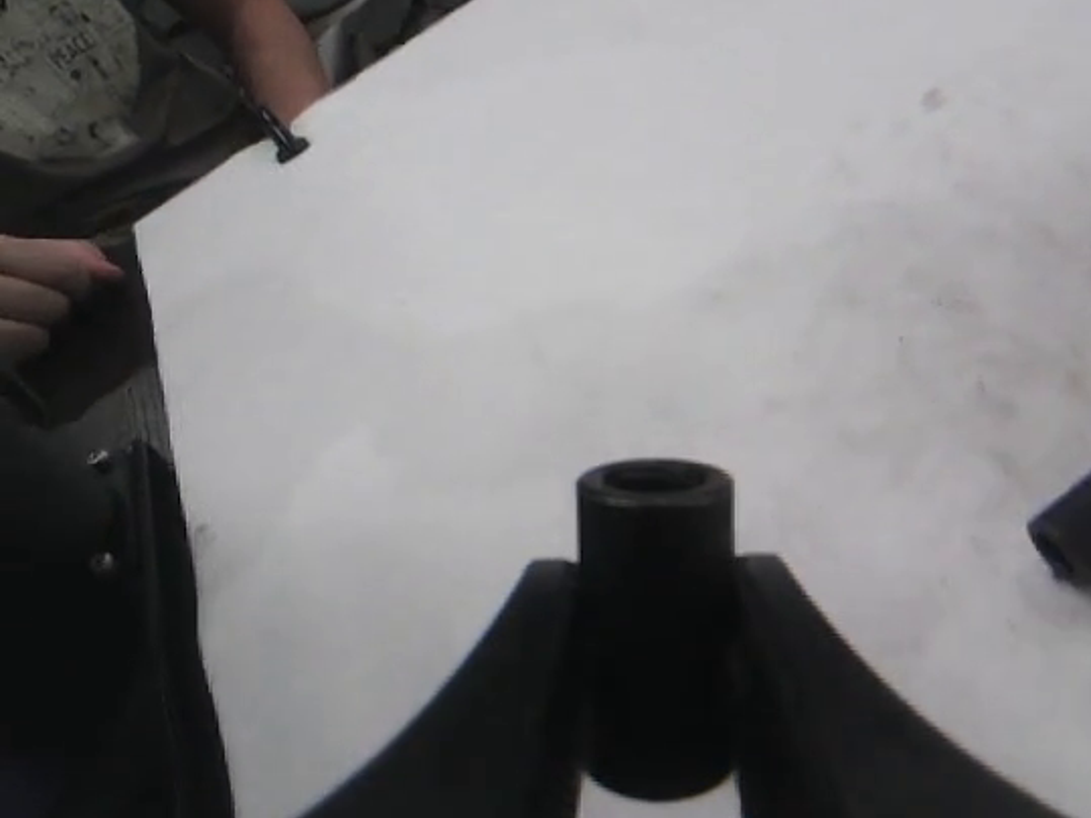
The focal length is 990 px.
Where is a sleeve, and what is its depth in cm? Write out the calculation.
Location: (654, 513)
Endpoints: (657, 458), (657, 800)
Size in pixels = 800 - 458 = 342 px
Actual size ~ 3.9 cm
Distance from the camera = focal length * actual size / size in pixels = 990 * 3.9 / 342 = 11.3 cm
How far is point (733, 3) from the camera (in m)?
0.510
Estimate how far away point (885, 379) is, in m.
0.291
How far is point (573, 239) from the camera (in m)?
0.417
